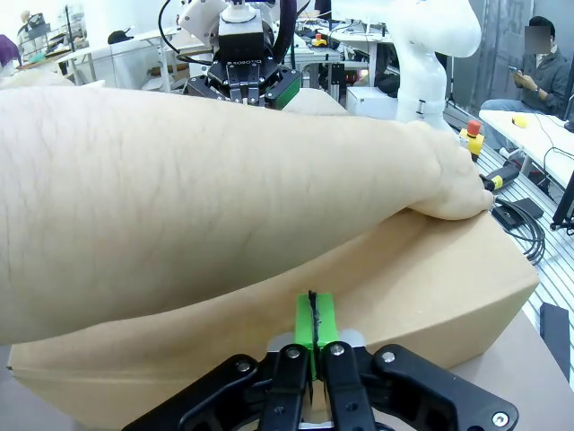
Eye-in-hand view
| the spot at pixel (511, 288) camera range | 17.0 centimetres |
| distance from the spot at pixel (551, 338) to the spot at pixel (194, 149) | 56.1 centimetres |
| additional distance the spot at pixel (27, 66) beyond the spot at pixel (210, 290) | 242.1 centimetres |
